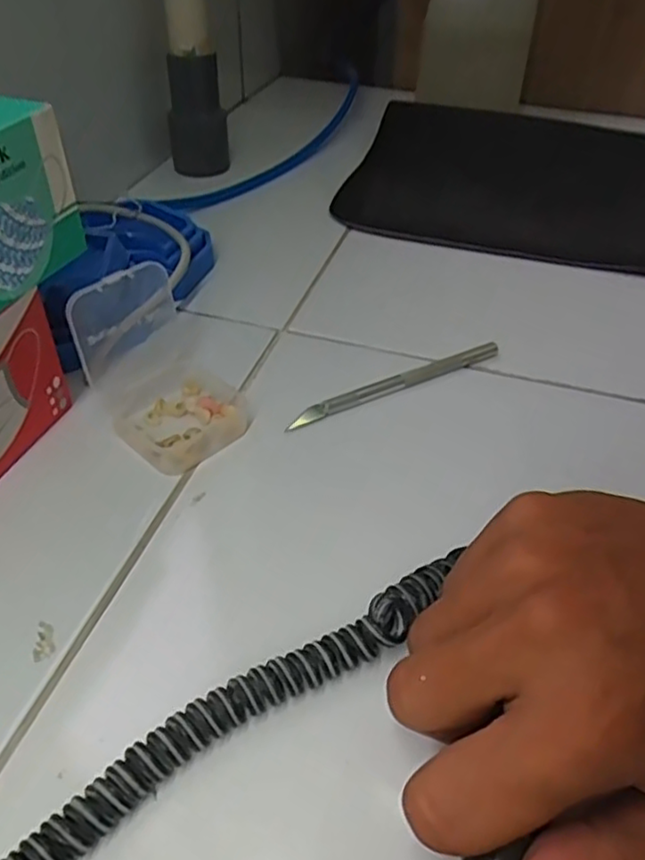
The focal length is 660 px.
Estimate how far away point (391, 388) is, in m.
0.360
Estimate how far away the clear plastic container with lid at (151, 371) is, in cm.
32.5
